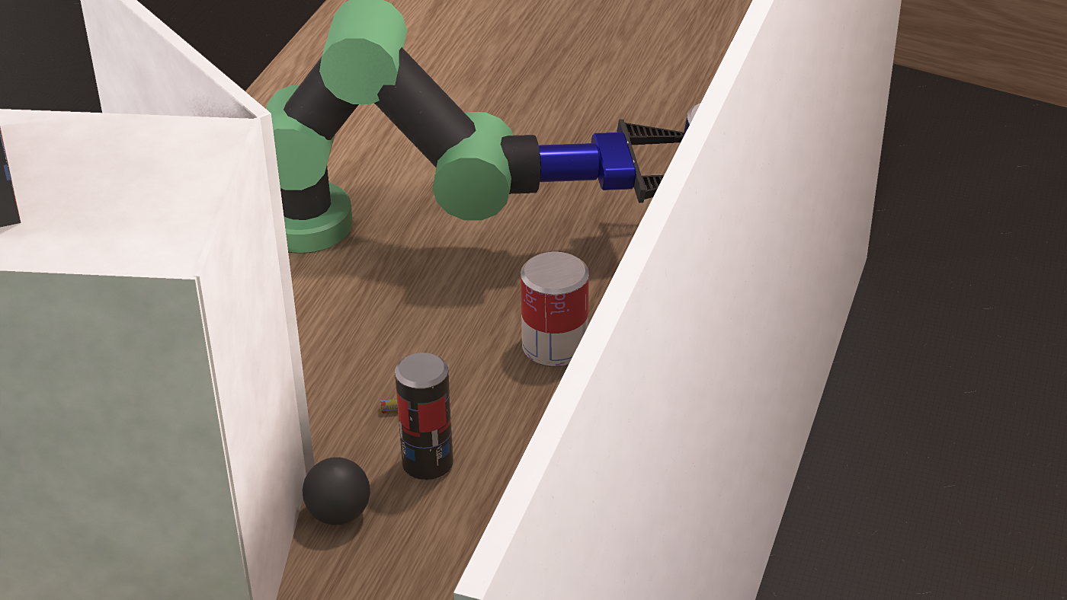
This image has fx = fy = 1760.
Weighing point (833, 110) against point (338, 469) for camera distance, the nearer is point (338, 469).
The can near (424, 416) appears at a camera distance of 5.7 ft.
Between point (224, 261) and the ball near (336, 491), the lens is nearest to point (224, 261).
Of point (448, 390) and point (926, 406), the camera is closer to point (448, 390).
